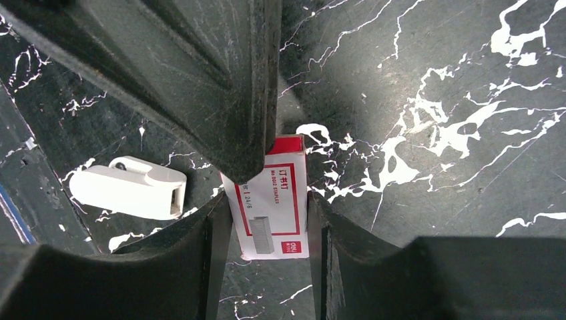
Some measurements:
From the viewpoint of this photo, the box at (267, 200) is 5.2 inches away.
